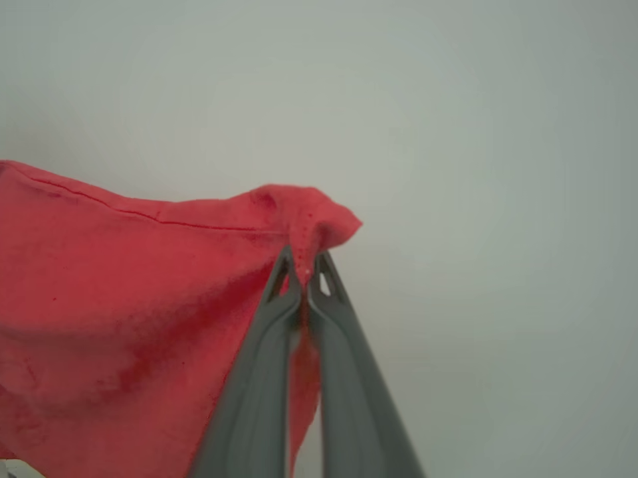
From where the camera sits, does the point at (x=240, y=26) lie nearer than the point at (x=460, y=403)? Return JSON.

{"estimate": true}

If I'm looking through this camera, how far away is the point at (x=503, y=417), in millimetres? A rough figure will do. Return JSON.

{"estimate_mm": 285}

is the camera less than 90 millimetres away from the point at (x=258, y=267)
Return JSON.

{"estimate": false}

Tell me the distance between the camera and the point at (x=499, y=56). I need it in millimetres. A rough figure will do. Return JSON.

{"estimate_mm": 274}

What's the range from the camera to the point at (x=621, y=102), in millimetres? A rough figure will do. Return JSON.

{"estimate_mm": 264}

